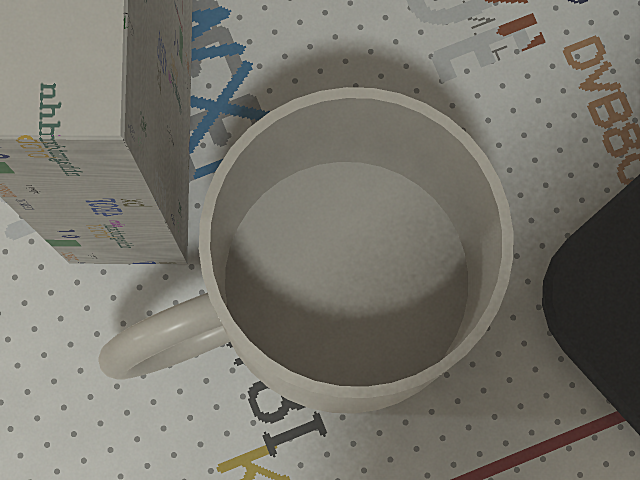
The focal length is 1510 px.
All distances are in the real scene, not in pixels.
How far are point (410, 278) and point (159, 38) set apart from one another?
5.35 inches

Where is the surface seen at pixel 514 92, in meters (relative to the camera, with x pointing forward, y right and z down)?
(0.498, 0.064, -0.049)

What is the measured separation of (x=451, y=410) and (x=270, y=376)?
8.8 cm

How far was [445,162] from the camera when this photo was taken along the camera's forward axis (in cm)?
43.8

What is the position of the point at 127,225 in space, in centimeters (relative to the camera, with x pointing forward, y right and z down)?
(41.4, -5.3, -0.4)

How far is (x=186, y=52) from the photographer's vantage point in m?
0.477

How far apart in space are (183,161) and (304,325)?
65 mm

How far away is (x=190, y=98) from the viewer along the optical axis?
0.495 meters

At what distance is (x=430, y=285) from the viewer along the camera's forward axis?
0.483 metres

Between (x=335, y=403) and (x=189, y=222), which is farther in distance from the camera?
(x=189, y=222)

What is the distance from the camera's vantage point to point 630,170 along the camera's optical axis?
494 mm

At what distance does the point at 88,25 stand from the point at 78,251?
156 mm

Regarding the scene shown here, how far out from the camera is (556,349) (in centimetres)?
48.5

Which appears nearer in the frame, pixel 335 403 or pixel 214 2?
pixel 335 403

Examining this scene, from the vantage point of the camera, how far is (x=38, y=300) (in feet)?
1.591

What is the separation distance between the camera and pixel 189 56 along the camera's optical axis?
1.605 feet

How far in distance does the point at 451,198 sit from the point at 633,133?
0.241 ft

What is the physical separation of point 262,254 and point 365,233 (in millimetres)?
34

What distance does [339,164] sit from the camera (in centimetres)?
48.9

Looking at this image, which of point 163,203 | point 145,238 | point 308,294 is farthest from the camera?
point 308,294

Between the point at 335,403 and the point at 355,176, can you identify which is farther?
the point at 355,176

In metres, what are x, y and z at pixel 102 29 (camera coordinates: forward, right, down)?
(0.314, -0.045, -0.044)

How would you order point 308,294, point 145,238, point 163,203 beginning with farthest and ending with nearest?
point 308,294, point 145,238, point 163,203
